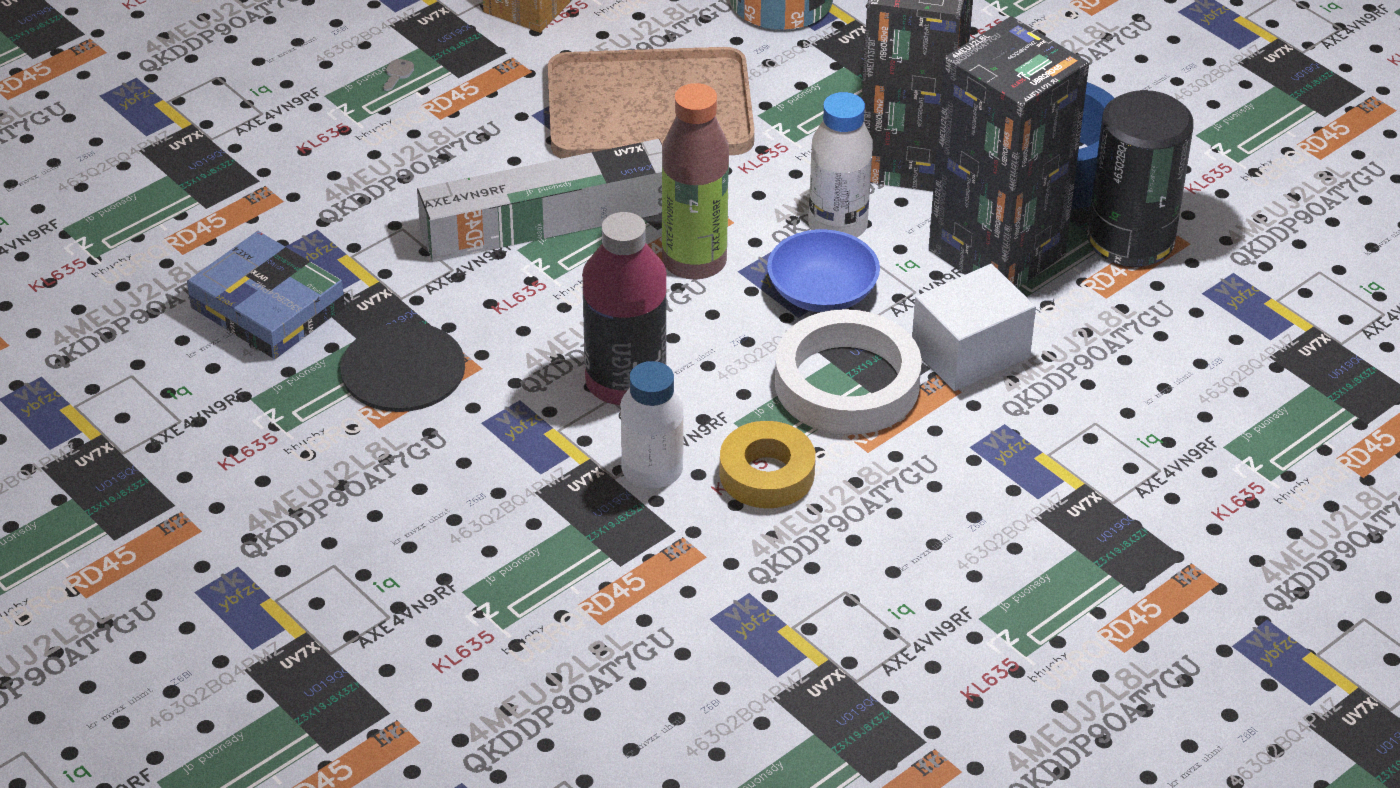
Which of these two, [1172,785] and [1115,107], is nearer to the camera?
[1172,785]

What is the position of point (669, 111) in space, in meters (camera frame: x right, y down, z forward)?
(-0.024, -0.223, 2.345)

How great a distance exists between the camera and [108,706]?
6.275ft

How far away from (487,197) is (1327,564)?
2.192ft

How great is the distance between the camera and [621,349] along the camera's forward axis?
2074mm

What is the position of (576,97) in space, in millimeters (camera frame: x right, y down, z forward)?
(-98, -235, 2356)

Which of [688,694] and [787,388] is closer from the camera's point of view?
[688,694]

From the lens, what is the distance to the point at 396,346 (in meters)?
2.15

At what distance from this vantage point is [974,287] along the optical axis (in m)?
2.13

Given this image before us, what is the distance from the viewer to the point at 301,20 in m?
2.43

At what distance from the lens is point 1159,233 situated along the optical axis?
2198mm

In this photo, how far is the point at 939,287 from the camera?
6.982 ft

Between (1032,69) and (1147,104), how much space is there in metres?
0.12

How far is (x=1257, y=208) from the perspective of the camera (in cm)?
227.1

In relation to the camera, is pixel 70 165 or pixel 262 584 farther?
pixel 70 165

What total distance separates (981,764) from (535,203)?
22.97 inches

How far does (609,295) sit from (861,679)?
0.32 meters
